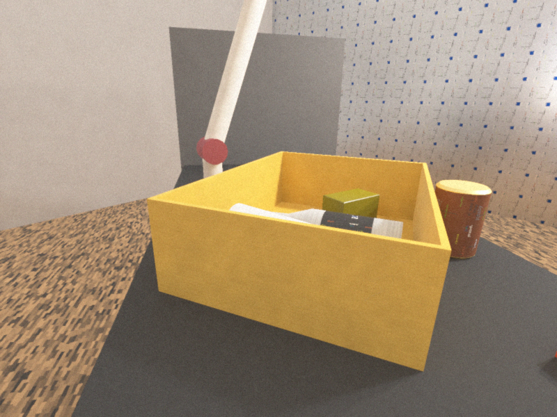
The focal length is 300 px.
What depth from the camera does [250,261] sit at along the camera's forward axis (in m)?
0.306

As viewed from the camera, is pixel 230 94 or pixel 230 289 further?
pixel 230 94

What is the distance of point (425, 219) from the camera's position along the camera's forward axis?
376 millimetres

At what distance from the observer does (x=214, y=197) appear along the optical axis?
44.8 centimetres

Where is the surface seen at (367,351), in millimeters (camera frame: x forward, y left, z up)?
(284, -84, -135)

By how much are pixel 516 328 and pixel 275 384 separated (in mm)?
268

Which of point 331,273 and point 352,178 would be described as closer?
point 331,273

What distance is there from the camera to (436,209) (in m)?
0.319

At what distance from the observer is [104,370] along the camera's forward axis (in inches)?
10.37

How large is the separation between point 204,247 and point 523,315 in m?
0.369

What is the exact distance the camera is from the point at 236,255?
12.23 inches

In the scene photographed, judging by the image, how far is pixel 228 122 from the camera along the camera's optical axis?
0.622 metres

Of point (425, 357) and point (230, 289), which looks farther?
point (230, 289)

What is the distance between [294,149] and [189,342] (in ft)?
3.179

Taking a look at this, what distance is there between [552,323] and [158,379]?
410 millimetres

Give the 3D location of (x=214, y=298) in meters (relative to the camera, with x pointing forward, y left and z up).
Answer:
(0.341, 0.072, -0.102)

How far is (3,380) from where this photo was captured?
1.087 m

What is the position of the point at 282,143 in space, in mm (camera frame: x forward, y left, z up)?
(1164, -15, 251)

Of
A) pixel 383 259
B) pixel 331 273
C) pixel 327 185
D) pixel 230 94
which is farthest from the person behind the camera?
pixel 327 185

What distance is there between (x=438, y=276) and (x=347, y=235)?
77mm

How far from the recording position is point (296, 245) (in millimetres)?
280

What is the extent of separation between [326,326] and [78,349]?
1352 mm

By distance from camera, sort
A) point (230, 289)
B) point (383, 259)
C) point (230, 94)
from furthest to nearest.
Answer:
1. point (230, 94)
2. point (230, 289)
3. point (383, 259)
